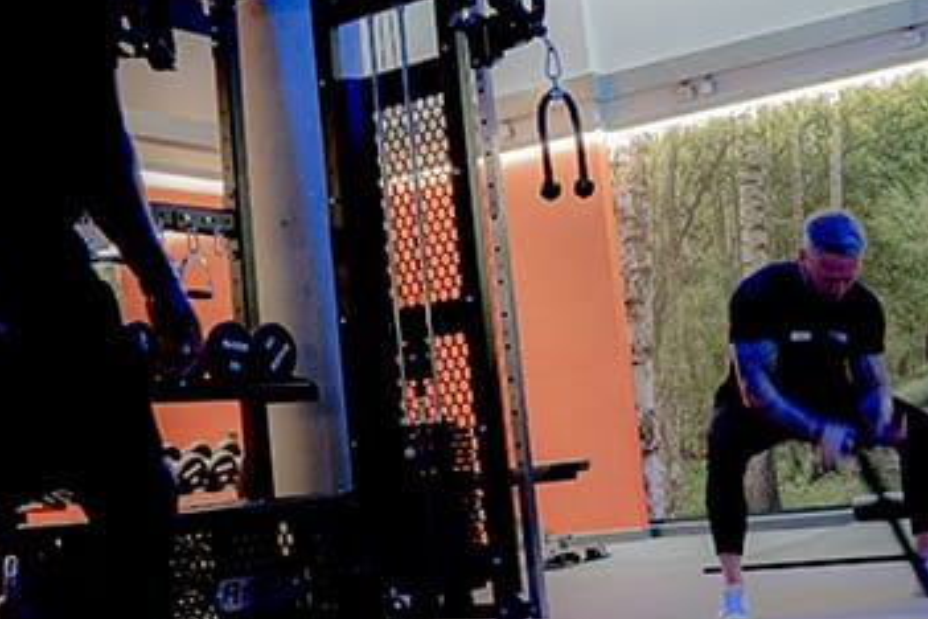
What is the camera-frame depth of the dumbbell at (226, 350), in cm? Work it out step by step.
Edge pixels: (226, 320), (226, 387)
Actual span across the view ~ 20.0 cm
Span in pixels = 387 - 320 = 67 px
Focal length ~ 1220 px
Distance = focal length * actual span / span in pixels = 1220 * 20.0 / 67 = 364.2 cm
